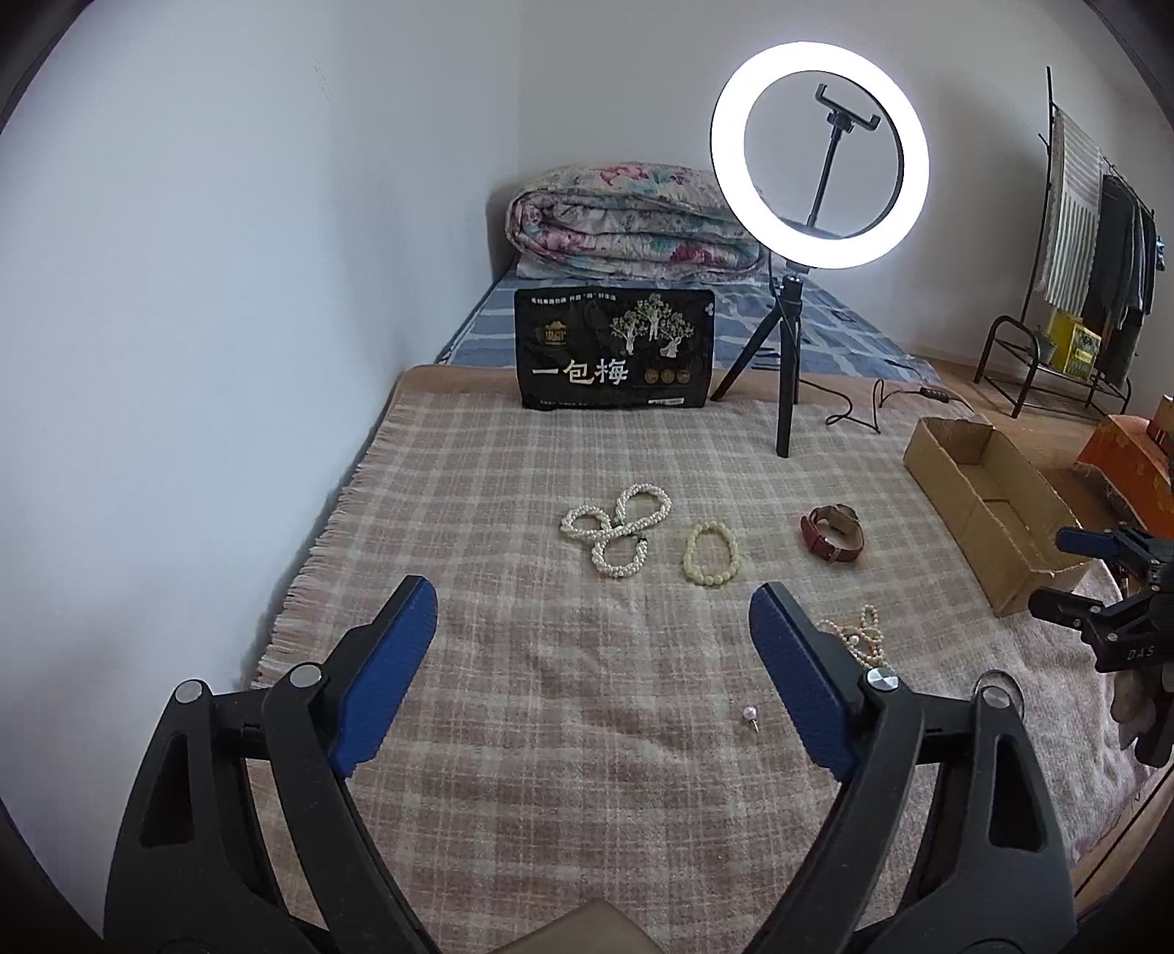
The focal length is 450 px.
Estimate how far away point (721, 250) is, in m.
1.104
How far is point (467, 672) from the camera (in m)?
0.273
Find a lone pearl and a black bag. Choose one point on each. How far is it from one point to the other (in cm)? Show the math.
Lone pearl: pixel (750, 714), depth ≈ 24.7 cm
Black bag: pixel (615, 349), depth ≈ 51.7 cm
Offset in the image plane ≈ 30.4 cm
Depth offset = 51.7 − 24.7 = 27.0 cm
Straight-line distance = √(offset in the image plane² + depth offset²) = √(30.4² + 27.0²) = 40.7 cm
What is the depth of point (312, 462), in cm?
38.2
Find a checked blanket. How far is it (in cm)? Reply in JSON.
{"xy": [478, 478], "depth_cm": 43.8}
